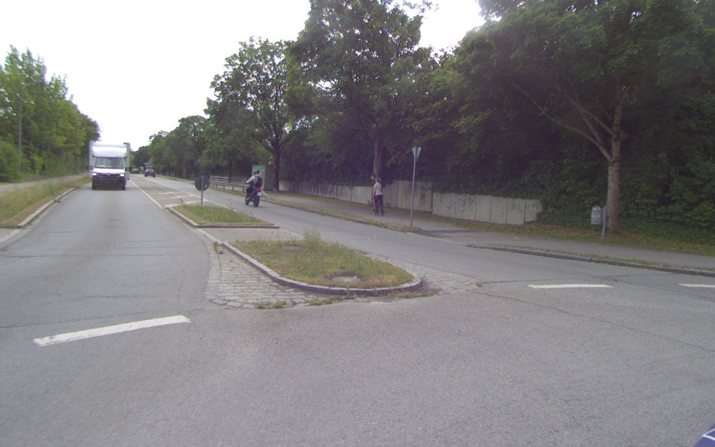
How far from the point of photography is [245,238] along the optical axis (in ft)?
36.7

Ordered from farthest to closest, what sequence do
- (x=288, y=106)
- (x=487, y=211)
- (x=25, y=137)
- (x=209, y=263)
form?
(x=25, y=137)
(x=288, y=106)
(x=487, y=211)
(x=209, y=263)

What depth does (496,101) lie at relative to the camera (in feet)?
63.2

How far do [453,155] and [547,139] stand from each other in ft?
13.5

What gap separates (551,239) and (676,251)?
302 cm

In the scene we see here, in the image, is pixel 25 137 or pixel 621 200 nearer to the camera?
pixel 621 200

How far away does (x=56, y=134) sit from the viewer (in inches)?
1813

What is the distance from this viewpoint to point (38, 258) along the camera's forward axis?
24.9 ft

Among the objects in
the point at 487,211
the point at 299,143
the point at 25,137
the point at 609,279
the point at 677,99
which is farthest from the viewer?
the point at 25,137

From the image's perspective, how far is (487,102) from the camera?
1947 cm

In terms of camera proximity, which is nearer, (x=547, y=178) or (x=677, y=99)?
(x=677, y=99)

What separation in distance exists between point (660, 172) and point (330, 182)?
26.0 meters

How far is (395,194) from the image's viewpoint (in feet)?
99.8

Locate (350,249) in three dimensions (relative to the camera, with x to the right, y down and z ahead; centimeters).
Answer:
(-16, 53, 982)

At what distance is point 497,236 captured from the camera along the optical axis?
49.0 ft

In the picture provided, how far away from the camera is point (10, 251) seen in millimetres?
8027

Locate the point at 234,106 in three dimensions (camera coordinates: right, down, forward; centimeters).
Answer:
(-1134, -1036, 4275)

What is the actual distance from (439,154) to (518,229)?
279 inches

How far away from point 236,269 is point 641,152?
15607 mm

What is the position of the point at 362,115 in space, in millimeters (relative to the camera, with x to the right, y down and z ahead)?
(239, -5714, 25769)

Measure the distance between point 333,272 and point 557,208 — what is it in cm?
1307

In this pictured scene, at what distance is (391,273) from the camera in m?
7.64

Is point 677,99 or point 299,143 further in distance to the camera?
point 299,143
